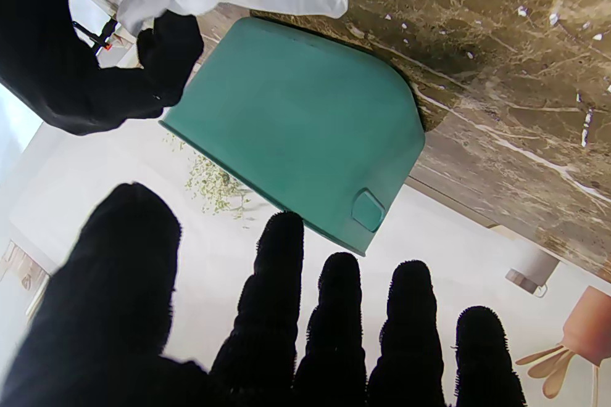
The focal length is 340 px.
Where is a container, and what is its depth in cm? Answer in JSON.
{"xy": [305, 130], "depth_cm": 26.6}
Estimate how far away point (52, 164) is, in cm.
95.8
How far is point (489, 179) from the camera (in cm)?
37.2
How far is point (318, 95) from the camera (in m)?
0.272
